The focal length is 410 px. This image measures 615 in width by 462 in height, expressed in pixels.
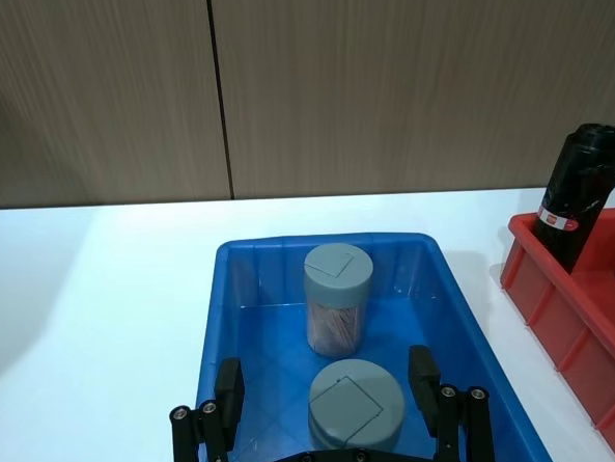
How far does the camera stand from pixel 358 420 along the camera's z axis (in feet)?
0.633

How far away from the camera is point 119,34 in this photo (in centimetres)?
39.8

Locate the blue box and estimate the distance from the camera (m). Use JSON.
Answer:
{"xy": [462, 308], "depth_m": 0.275}

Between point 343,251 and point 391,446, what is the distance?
5.32 inches

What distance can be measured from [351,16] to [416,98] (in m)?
0.118

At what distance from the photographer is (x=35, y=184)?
482mm

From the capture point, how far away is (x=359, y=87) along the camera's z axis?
452mm

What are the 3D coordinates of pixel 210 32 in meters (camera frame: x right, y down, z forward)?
(-0.097, -0.197, 0.404)

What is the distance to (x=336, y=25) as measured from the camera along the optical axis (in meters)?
0.412

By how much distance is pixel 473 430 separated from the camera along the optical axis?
142mm

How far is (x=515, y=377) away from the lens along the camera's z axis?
0.318m

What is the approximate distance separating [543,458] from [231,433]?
0.151 m

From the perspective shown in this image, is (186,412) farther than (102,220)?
No

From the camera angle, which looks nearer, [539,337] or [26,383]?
[26,383]

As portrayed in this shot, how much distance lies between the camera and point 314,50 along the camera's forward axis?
1.393 ft

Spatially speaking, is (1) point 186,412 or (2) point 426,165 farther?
(2) point 426,165

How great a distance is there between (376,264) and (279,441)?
15.4cm

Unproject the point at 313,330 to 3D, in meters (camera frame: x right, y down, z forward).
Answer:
(0.005, 0.074, 0.305)
